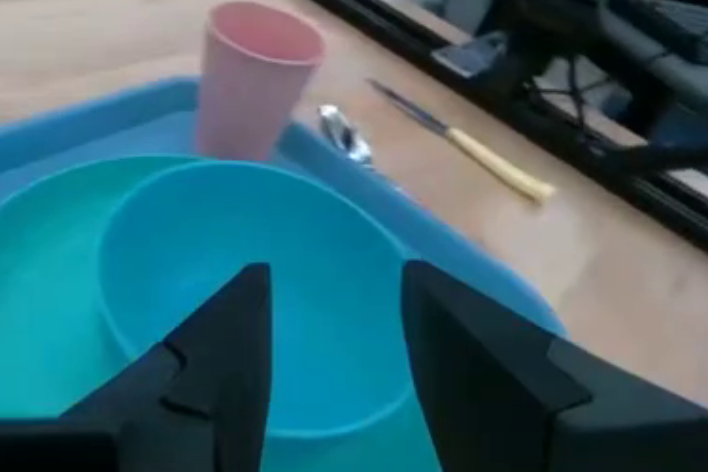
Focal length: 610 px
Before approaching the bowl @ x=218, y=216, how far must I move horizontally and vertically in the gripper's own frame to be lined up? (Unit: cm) 3.9 left, 7.1 down
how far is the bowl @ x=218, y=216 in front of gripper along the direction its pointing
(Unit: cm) 18.9
